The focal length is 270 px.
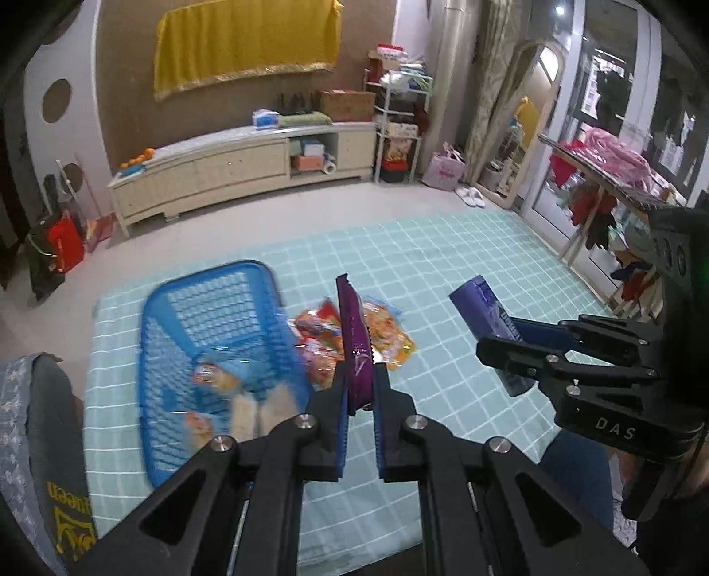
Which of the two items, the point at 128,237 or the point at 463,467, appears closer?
the point at 463,467

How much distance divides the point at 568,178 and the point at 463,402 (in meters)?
0.937

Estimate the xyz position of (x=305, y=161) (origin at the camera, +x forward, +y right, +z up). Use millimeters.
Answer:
(1492, -318, 828)

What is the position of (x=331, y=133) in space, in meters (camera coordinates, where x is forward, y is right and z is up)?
(1.445, -0.160, 1.009)

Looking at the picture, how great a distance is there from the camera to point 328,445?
73 mm

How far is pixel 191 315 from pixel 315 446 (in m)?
0.321

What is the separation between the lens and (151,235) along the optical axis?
124.6cm

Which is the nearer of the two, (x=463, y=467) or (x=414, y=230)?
(x=463, y=467)

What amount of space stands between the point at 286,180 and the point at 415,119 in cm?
94.4

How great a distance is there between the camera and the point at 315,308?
0.436m

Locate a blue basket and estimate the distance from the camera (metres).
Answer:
(212, 310), 0.326 metres

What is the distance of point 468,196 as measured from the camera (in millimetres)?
1764

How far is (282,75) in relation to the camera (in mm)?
1229

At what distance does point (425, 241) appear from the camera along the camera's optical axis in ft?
1.889

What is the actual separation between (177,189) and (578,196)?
188.5 cm

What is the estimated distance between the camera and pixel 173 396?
0.837ft

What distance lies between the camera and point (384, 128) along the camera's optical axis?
1476mm

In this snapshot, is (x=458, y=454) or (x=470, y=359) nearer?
(x=458, y=454)
